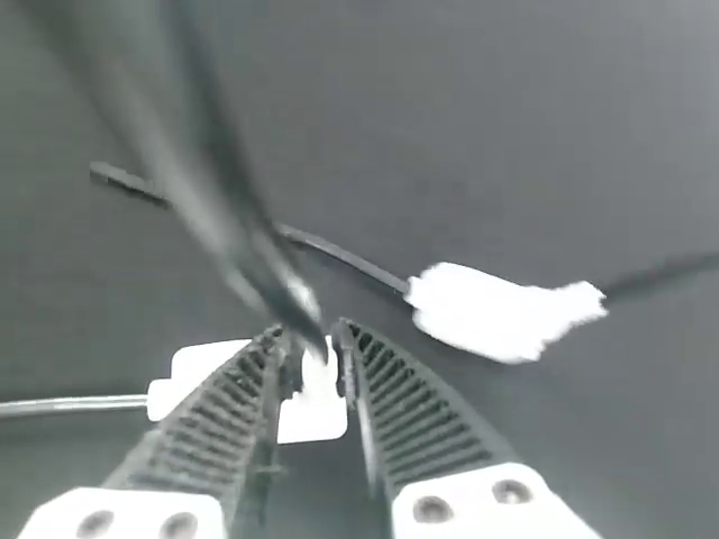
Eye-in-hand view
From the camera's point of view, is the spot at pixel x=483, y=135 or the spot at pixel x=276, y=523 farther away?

the spot at pixel x=483, y=135

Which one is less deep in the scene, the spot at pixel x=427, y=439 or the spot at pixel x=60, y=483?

the spot at pixel x=427, y=439

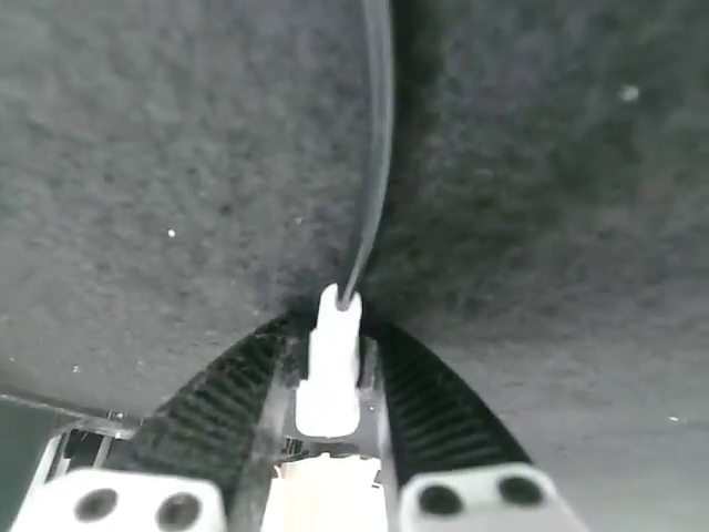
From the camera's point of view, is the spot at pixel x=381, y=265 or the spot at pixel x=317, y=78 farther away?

the spot at pixel x=381, y=265

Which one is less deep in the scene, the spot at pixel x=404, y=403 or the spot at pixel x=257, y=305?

the spot at pixel x=404, y=403

